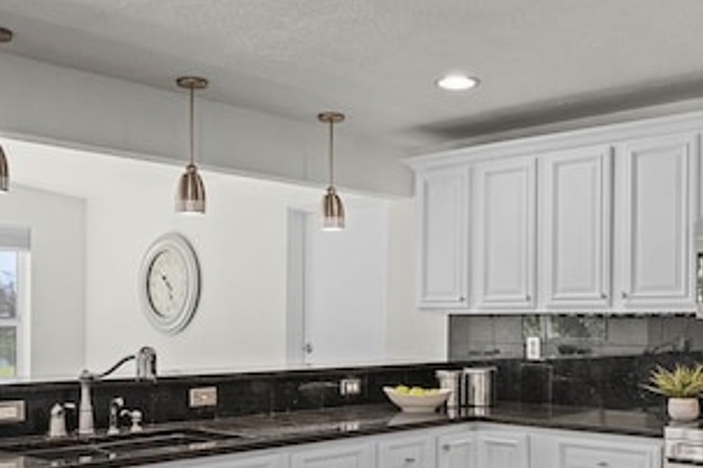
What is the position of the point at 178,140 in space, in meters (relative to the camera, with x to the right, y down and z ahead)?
(-0.74, -0.39, 3.96)

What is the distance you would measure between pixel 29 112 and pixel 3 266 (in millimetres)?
4177

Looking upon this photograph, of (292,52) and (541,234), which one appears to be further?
(541,234)

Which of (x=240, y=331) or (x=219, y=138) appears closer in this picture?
(x=219, y=138)

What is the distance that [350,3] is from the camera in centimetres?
289

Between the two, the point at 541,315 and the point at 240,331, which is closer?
the point at 541,315

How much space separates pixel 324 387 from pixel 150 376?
0.95 m

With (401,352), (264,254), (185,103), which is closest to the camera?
(185,103)

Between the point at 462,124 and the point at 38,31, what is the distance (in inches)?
85.1

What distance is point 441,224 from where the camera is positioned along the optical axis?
4640 millimetres

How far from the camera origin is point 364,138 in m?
4.77

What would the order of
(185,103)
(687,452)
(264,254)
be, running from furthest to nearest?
(264,254)
(185,103)
(687,452)

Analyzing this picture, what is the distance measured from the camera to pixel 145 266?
7033mm

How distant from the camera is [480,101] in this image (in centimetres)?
415

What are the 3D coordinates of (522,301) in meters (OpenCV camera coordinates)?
(0.80, 0.32, 4.27)

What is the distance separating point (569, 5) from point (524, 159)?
4.83 feet

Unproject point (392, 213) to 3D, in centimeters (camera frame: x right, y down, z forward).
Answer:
(23, -11, 515)

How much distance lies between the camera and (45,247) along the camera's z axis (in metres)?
7.44

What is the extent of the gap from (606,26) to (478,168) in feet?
4.79

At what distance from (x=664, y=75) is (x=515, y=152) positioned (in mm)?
836

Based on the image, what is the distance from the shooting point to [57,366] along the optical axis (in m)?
7.46

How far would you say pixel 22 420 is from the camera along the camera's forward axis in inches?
125

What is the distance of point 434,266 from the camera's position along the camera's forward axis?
4.64 metres
